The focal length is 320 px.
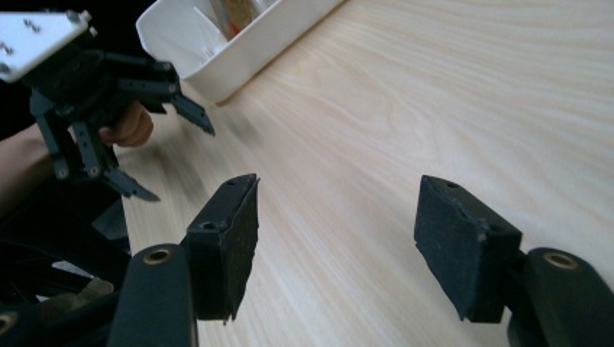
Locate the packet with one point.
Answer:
(236, 12)

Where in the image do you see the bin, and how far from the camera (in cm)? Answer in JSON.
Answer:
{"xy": [180, 36], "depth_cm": 41.4}

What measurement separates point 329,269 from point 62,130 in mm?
234

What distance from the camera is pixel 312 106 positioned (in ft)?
0.934

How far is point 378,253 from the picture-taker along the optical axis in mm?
183

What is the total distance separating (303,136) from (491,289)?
0.211m

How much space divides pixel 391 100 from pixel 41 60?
9.71 inches

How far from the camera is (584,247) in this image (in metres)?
0.140

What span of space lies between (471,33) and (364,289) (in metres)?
0.208

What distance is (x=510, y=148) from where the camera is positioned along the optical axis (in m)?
0.180

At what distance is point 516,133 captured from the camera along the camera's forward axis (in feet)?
0.600

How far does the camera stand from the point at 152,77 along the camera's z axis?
0.873 feet

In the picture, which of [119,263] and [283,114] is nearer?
[283,114]

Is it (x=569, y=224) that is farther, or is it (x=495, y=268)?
(x=569, y=224)

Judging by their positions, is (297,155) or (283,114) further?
(283,114)

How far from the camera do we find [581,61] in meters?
0.187

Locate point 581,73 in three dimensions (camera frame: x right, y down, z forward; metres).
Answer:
(0.161, -0.059, 0.183)

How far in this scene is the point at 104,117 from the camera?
266 mm

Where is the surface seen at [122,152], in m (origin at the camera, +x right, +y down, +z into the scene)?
(-0.253, -0.029, 0.430)
